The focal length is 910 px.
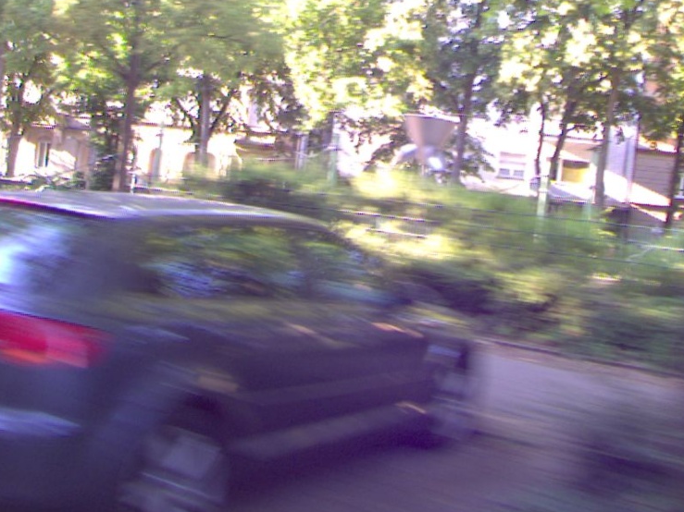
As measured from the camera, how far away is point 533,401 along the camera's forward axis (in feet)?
24.2

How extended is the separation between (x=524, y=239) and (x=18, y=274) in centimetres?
848

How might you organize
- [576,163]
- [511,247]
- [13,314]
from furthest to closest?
[576,163] → [511,247] → [13,314]

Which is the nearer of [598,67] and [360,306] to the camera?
[360,306]

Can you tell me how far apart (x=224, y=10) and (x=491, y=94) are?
61.5 feet

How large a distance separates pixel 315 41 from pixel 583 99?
13208 millimetres

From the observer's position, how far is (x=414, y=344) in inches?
209

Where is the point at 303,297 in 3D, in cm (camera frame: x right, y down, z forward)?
(-19, 20, 453)

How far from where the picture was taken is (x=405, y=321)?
5229mm

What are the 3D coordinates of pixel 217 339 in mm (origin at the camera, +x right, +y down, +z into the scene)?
(-498, 326, 3742)

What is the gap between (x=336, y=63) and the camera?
101ft

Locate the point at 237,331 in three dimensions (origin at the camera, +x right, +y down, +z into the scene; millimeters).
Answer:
(-442, 307, 3947)

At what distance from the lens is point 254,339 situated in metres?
4.10

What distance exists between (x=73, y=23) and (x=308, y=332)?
15.2 metres

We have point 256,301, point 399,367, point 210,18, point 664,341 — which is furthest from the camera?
point 210,18

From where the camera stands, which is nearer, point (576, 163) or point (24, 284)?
point (24, 284)

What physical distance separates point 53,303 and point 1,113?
5293cm

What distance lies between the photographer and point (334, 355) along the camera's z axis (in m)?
4.57

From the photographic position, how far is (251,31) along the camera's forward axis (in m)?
18.6

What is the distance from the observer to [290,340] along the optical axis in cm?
422

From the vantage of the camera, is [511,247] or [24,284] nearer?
[24,284]

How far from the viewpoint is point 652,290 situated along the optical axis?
408 inches

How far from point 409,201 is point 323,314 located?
781 cm
